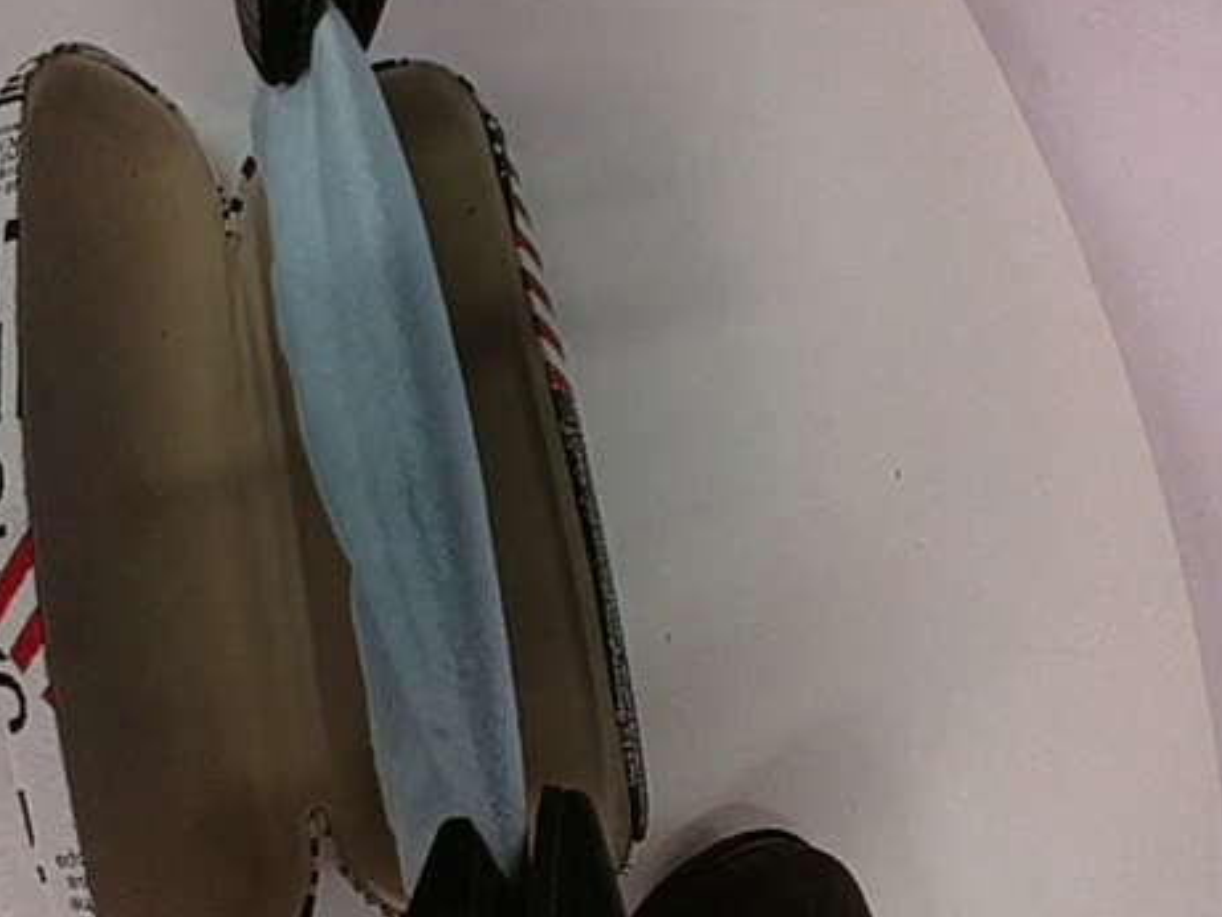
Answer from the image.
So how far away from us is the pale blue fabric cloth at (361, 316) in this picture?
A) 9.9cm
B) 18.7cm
A)
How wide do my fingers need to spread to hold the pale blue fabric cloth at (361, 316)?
1.8cm
